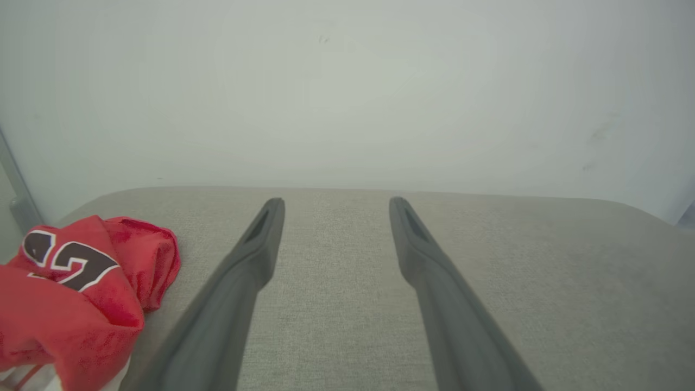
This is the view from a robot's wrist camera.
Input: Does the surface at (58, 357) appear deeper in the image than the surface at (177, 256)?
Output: no
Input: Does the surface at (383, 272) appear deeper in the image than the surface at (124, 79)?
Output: no
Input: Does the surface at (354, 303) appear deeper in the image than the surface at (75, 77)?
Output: no
